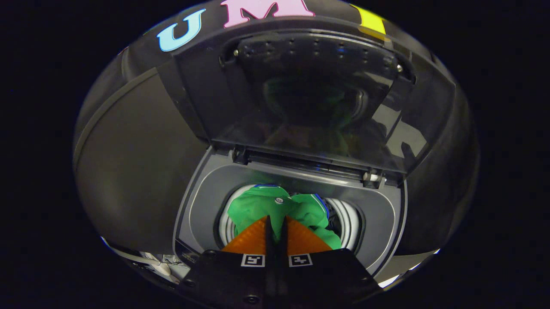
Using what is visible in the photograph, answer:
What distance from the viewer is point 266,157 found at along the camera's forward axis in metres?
0.229

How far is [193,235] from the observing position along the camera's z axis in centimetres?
16.3

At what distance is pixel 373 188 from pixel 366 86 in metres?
0.169

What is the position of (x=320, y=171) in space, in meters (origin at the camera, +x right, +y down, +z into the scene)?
(0.064, 0.020, 0.207)

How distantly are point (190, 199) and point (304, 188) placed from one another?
20.7 centimetres

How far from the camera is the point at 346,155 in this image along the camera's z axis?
0.598 ft

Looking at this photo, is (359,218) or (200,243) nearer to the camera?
(200,243)

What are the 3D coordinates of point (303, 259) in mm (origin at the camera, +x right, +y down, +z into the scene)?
(16, 71, 65)

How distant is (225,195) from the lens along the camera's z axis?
251 millimetres

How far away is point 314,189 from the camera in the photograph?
0.220 meters

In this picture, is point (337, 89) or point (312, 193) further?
point (312, 193)

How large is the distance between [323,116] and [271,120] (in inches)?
2.51

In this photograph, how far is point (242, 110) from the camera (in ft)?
0.538

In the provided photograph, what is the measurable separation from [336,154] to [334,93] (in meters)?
0.103

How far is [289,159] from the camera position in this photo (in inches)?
8.81

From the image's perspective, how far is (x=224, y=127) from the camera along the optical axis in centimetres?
20.0

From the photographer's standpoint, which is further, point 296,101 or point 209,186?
point 209,186
